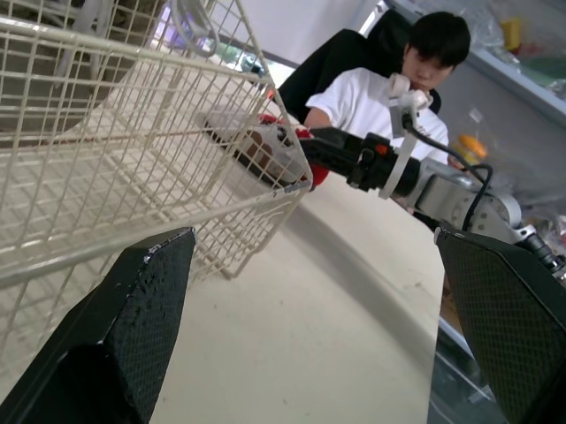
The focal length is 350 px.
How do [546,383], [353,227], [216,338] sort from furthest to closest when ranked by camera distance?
[353,227]
[216,338]
[546,383]

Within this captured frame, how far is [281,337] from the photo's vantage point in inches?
9.78

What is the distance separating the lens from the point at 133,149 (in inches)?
12.05

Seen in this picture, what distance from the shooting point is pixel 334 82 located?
122.7 centimetres

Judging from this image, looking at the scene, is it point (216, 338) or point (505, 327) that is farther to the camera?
point (216, 338)

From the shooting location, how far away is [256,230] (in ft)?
0.83

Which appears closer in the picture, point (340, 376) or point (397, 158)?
point (340, 376)

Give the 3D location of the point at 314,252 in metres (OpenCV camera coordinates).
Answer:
(0.030, 0.041, 0.362)

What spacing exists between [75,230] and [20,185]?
45 millimetres

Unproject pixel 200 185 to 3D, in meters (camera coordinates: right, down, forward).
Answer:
(-0.078, -0.025, 0.321)

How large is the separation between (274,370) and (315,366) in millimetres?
37

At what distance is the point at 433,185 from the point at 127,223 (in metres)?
0.30

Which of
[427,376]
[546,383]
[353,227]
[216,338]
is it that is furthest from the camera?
[353,227]

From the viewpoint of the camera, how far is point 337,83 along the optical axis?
4.024 ft

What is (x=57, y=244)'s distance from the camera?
19.7 centimetres

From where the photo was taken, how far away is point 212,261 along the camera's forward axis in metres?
0.26

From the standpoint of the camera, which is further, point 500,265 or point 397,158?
point 397,158

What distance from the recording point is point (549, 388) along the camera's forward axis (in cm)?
6.0

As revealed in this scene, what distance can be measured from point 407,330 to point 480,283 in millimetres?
306

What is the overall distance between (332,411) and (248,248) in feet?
0.41

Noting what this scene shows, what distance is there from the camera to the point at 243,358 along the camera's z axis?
0.710ft

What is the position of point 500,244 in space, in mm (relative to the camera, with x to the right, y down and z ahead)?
(50, 7, 80)

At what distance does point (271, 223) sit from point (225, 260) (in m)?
0.04
